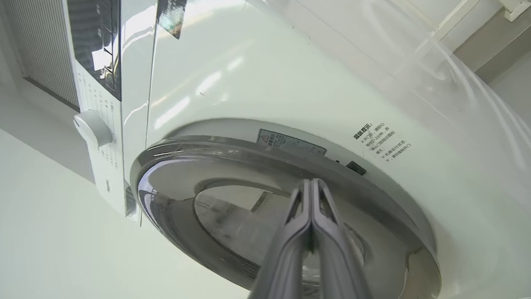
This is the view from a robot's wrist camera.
[request] Width across the control knob, please. I need it in m. Answer in a sentence.
[reply] My estimate is 0.036 m.
[request] How far does the camera sit from the control knob (m)? Answer in a sentence.
[reply] It's about 0.306 m away.
